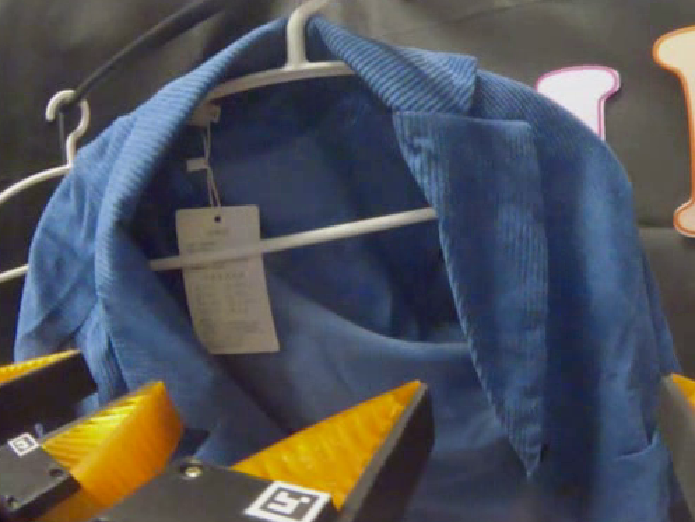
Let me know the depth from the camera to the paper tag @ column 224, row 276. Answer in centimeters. Approximately 26.1 cm.
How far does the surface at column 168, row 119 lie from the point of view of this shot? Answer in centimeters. Maybe 20.4 cm.
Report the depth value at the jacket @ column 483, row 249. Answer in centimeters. Roughly 22.8 cm.
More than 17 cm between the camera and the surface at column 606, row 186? Yes.
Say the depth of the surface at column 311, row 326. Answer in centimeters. About 27.0 cm.
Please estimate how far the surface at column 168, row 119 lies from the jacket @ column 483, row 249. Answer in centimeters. Approximately 18.1 cm.
